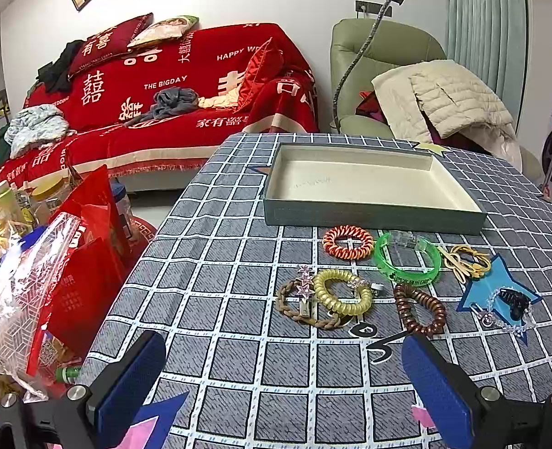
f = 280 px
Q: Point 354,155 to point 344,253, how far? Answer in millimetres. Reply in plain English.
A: The distance from point 354,155 to point 344,253 is 262 mm.
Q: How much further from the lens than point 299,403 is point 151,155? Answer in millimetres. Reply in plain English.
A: Taking point 299,403 as the reference, point 151,155 is farther away by 1051 mm.
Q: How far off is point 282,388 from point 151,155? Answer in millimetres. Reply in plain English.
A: The distance separating point 151,155 and point 282,388 is roughly 1276 mm.
